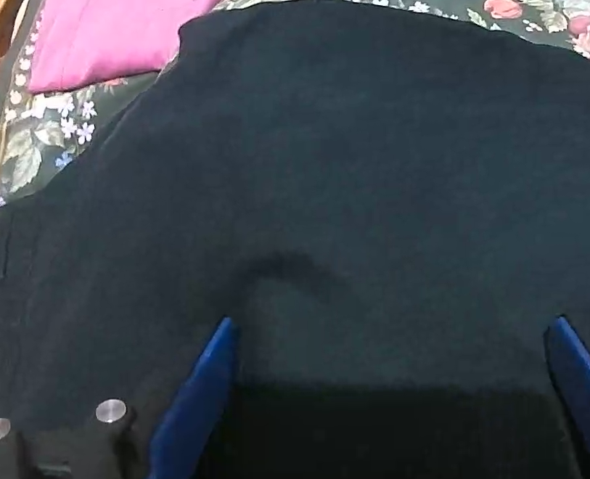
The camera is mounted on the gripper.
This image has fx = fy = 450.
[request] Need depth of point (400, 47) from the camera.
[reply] ~16.4 cm.
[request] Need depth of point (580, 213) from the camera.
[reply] ~13.1 cm.
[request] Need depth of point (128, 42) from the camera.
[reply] ~33.5 cm.
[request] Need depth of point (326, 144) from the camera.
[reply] ~14.9 cm.
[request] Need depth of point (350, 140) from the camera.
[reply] ~14.9 cm.
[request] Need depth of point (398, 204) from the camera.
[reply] ~13.8 cm.
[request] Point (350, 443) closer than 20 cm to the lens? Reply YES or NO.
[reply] YES.
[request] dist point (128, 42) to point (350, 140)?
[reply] ~28.1 cm.
